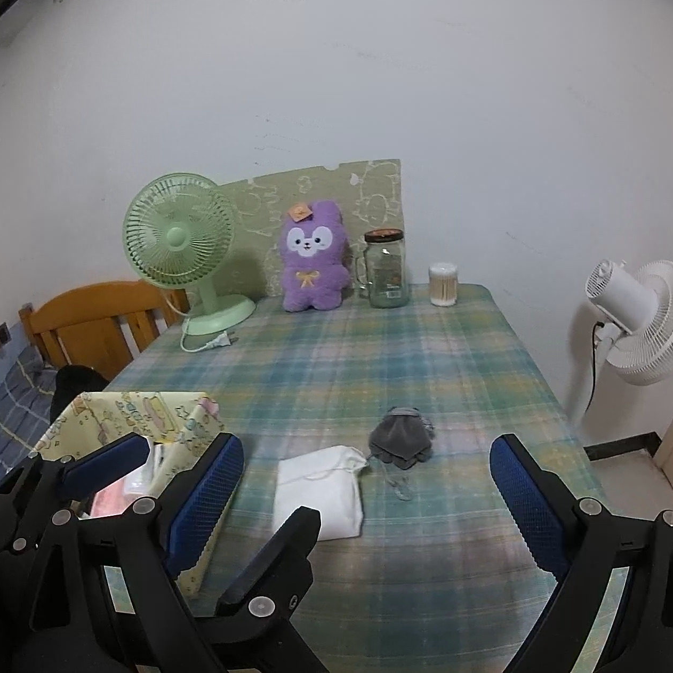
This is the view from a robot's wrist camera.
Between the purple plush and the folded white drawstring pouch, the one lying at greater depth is the purple plush.
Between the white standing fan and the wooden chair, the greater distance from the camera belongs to the wooden chair.
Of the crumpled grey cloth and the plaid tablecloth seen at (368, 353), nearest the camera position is the crumpled grey cloth.
